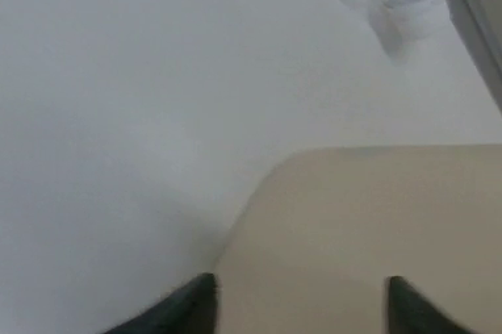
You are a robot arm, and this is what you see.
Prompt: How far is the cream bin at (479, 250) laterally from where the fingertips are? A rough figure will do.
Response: 2 inches right, approximately.

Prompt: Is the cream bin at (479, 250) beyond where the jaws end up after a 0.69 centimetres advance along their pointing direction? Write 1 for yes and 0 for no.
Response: 1

